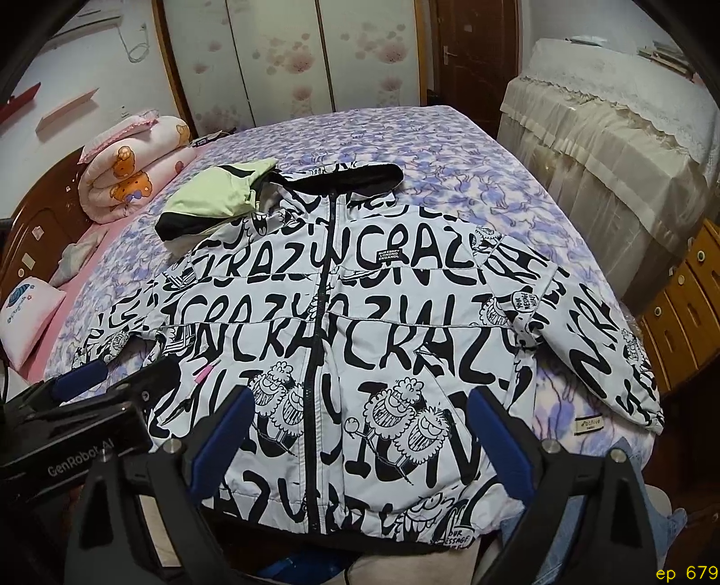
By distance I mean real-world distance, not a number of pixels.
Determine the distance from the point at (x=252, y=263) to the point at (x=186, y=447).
Approximately 485 mm.
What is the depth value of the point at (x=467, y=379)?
I'd estimate 314 mm.
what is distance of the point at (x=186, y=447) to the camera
That's 67 mm.
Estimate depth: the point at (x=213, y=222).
That's 527 mm.
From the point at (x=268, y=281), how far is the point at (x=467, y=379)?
~367 mm
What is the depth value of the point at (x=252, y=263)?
It's roughly 507 mm from the lens.
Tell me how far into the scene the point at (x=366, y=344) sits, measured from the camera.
It's 375 mm away.
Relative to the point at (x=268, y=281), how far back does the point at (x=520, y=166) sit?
Estimated 172 mm.
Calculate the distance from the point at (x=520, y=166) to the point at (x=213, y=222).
Approximately 858 mm.
